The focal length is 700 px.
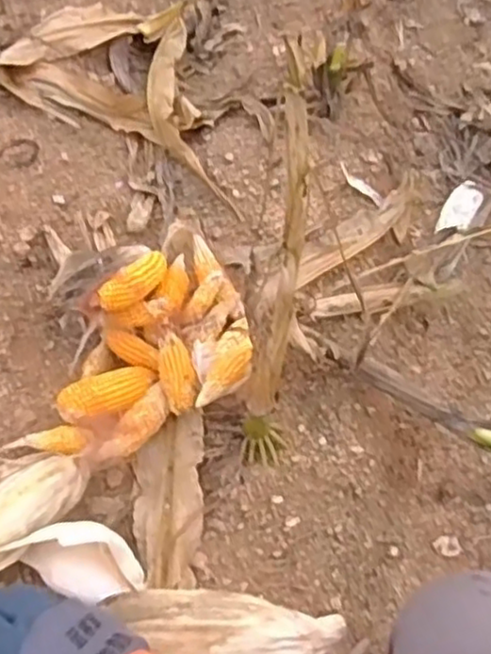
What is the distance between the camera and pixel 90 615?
37.6 centimetres

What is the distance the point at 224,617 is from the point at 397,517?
511mm

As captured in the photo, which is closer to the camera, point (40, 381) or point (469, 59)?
point (40, 381)

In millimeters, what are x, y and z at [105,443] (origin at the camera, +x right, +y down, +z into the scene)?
(-171, 141, 856)

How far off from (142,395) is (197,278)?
0.678 ft

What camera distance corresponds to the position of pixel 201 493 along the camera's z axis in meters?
0.85

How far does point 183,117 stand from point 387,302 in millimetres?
548

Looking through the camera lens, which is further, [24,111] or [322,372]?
[24,111]

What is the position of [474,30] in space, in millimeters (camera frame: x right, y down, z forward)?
(530, -686, 1576)

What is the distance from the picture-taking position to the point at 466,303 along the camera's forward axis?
43.68 inches

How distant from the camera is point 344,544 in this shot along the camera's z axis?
827 millimetres

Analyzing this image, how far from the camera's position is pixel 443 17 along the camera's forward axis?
1.62 metres

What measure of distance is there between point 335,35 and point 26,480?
3.452 feet

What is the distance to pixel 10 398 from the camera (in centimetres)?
90.5

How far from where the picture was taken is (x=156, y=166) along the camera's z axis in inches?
48.42

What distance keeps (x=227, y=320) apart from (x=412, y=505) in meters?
0.34

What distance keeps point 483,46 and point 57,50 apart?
36.76 inches

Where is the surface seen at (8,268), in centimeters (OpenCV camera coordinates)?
(-34.8, -8.7, 101.4)

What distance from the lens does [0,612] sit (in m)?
0.35

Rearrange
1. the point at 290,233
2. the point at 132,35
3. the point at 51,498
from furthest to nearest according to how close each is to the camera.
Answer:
the point at 132,35 → the point at 51,498 → the point at 290,233

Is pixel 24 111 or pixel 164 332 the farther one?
pixel 24 111

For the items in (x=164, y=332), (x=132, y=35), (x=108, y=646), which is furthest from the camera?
(x=132, y=35)

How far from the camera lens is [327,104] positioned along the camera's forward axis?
1196 mm
